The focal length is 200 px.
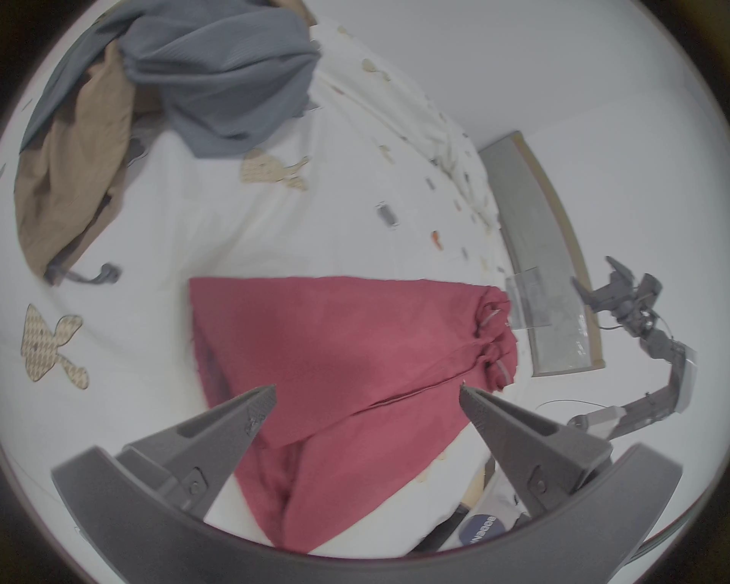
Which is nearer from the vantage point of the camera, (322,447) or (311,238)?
(322,447)

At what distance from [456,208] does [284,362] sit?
0.593 m

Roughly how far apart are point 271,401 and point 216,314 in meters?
0.060

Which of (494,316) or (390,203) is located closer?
(390,203)

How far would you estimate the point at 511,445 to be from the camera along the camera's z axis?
0.047 metres

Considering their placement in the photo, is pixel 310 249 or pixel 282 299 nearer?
pixel 282 299

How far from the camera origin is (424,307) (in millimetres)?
244

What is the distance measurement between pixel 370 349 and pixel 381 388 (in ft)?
0.132

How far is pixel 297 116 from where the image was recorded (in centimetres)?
20.5

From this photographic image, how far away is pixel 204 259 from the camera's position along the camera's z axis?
0.388 ft

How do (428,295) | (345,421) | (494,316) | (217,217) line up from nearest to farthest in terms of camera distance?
(217,217)
(345,421)
(428,295)
(494,316)

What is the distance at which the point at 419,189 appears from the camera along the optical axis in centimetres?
39.0

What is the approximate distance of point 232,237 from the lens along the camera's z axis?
0.445ft

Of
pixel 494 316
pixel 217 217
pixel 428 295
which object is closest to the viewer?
pixel 217 217

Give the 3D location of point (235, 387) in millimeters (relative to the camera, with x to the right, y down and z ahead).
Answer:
(-78, 56, 99)

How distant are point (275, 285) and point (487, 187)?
3.219 ft

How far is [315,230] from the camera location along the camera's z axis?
0.628 feet

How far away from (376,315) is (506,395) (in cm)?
55.3

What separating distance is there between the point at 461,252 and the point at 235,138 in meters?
0.473

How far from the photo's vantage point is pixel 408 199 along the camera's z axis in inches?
13.35

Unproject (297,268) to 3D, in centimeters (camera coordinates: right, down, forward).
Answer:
(-6.0, -2.2, 16.9)

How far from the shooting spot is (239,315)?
0.360 feet

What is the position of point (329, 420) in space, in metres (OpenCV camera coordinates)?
(-0.028, 0.101, 0.138)
